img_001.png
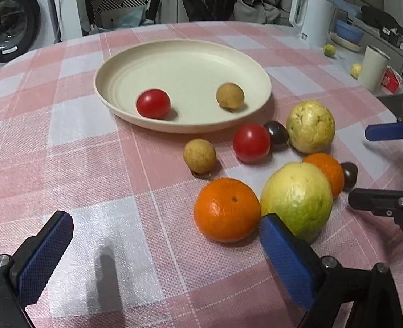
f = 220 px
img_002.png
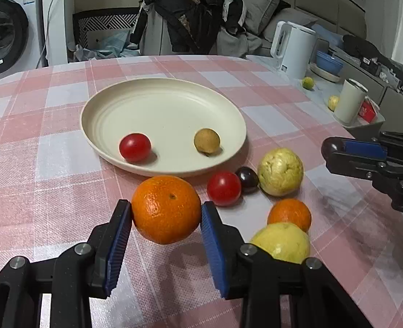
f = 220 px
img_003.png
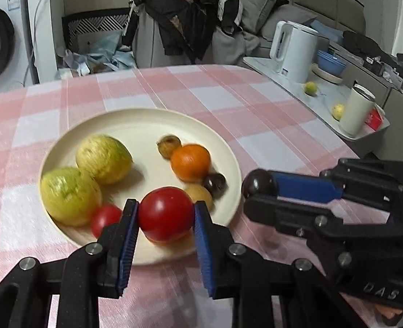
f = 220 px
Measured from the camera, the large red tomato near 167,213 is 118 mm away.
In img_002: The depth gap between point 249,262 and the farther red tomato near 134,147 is 173 mm.
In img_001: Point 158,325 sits 122 mm from the camera.
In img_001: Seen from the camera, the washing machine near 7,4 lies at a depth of 749 mm.
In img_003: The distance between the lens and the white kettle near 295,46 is 853 mm.
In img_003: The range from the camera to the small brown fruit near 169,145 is 280 mm.
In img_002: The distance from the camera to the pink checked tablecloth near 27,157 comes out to 236 mm.
